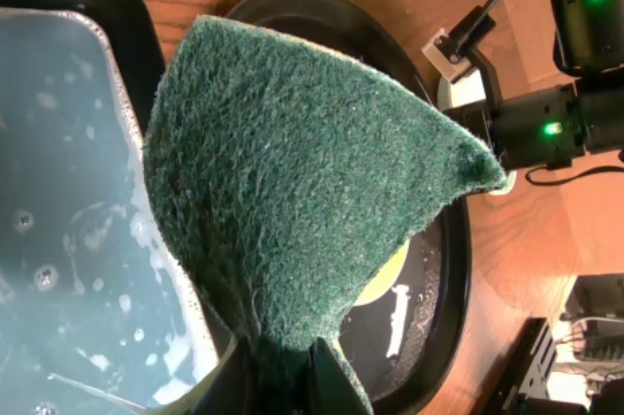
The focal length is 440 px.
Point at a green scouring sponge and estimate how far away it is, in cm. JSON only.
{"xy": [308, 164], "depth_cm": 8.7}
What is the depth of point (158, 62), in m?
0.218
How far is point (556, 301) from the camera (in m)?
0.731
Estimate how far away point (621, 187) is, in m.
0.787
